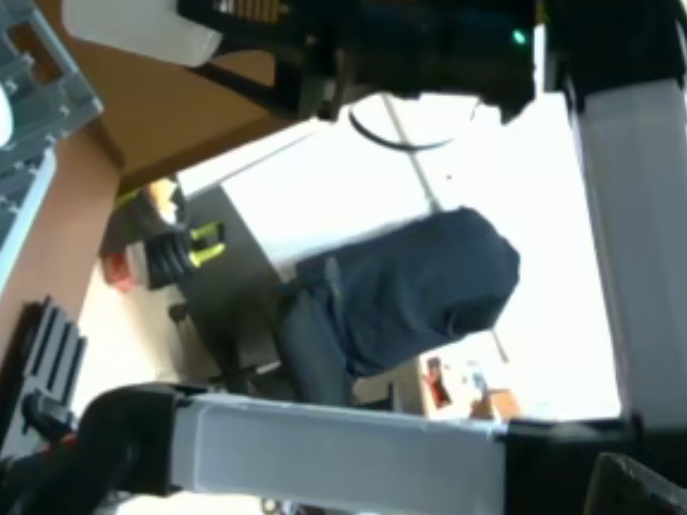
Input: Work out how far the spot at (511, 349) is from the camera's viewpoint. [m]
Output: 3.71
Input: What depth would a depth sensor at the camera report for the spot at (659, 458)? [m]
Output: 0.40
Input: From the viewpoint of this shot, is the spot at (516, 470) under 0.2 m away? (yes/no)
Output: no
